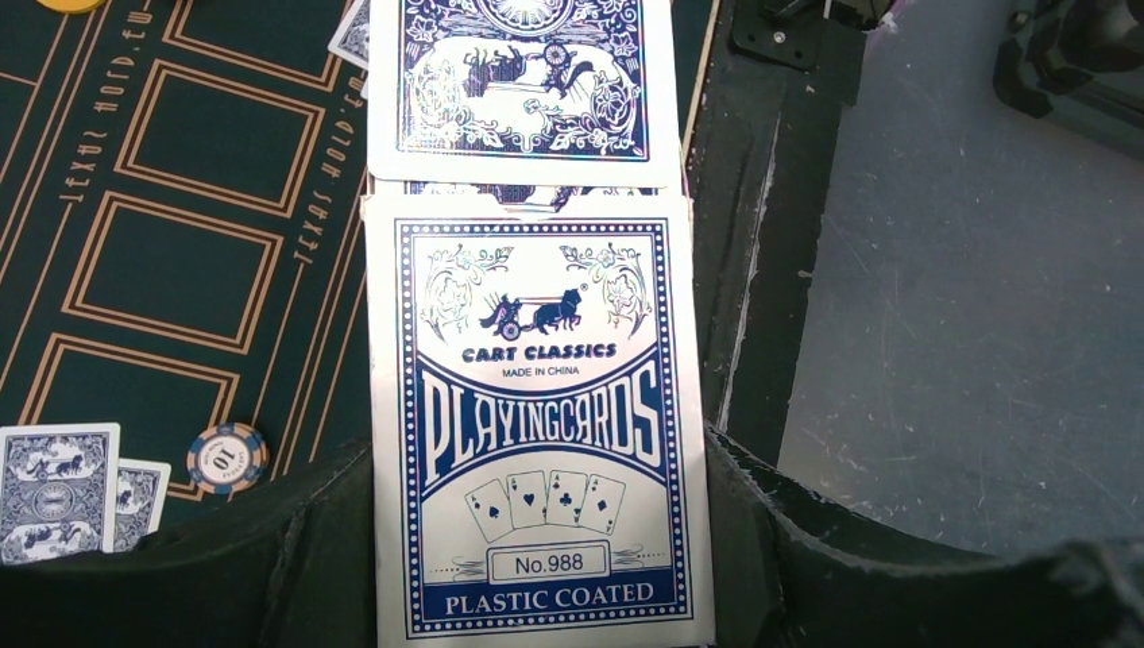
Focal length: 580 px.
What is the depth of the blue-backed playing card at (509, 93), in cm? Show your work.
Actual size ≈ 6.2 cm
Endpoints: (373, 93), (673, 93)
Size in the image = 673 - 373 = 300 px
Depth = focal length * actual size / size in the image = 580 * 6.2 / 300 = 12.0 cm
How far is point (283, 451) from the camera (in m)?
0.36
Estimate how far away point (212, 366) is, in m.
0.36
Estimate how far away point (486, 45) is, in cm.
12.0
